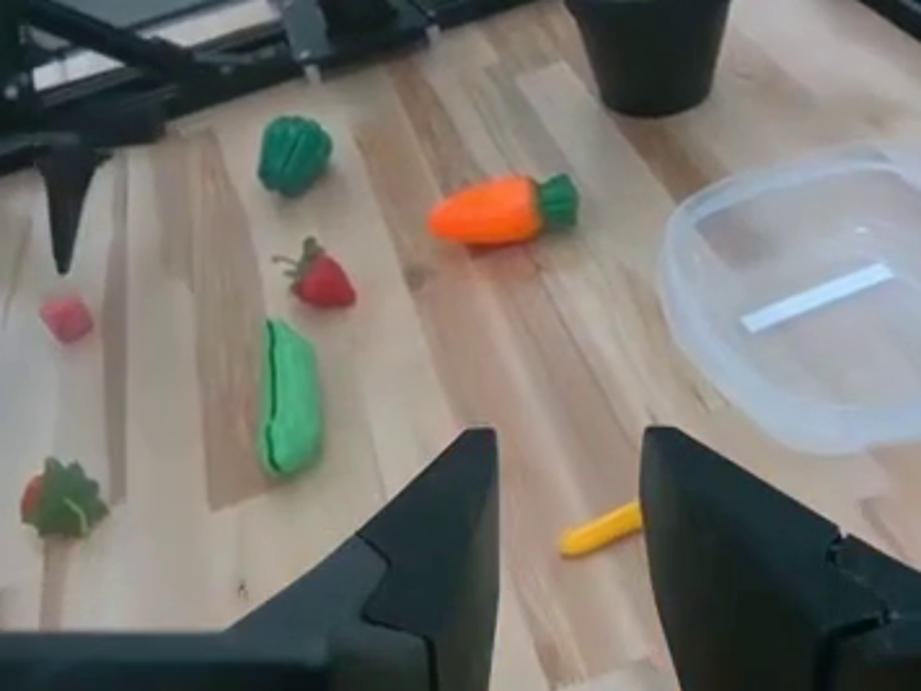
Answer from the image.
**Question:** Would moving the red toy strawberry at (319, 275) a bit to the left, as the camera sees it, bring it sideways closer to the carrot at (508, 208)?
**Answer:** no

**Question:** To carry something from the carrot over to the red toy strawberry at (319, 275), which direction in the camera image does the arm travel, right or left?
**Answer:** left

